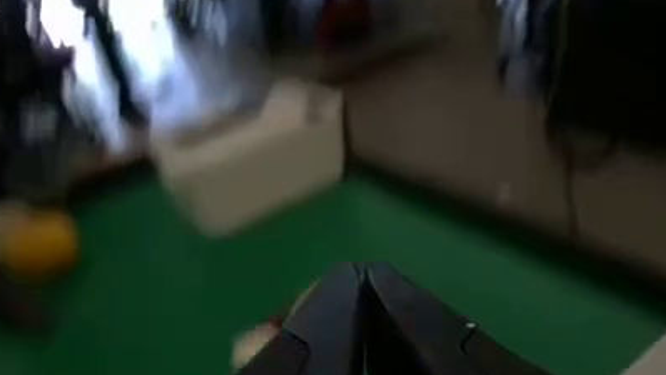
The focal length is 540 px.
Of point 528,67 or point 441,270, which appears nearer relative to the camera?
point 441,270

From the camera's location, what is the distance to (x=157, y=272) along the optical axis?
19.70 inches

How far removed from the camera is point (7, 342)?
444 millimetres

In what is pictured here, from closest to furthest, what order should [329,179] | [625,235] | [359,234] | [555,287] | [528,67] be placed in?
1. [555,287]
2. [359,234]
3. [329,179]
4. [625,235]
5. [528,67]

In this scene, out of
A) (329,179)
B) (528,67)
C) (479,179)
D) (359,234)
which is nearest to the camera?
(359,234)

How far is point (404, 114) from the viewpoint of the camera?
293.7 centimetres

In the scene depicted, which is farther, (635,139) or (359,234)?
(635,139)

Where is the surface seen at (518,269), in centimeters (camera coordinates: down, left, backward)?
(6.2, -14.1, -41.8)

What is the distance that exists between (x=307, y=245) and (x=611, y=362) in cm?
25.9

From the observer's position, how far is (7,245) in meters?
0.526

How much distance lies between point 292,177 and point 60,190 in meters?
0.313

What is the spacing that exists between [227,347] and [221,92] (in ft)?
10.848

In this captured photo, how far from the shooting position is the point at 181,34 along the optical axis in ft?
14.119

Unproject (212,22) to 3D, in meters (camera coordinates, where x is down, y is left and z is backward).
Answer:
(-1.321, 0.964, -4.324)

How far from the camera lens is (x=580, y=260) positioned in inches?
15.94

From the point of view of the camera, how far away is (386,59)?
12.769 ft

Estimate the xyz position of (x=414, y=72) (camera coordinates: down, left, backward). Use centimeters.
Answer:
(-74.7, -52.8, -356.2)

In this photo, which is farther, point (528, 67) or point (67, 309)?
point (528, 67)

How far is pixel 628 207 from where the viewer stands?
1.853 m

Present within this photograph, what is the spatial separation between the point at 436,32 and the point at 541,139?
1.937 metres

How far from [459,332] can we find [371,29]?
170.57 inches

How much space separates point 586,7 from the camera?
7.107ft

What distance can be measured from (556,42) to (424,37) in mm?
1776
